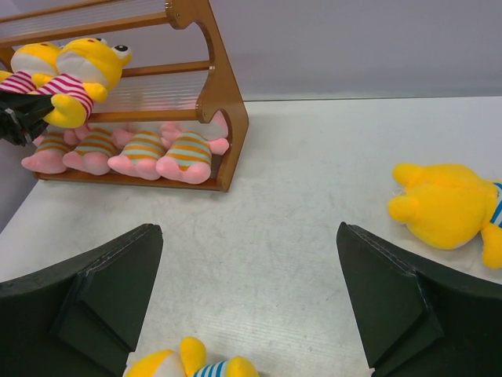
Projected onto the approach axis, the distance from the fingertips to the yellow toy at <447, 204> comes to 150 mm.
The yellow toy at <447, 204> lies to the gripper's right.
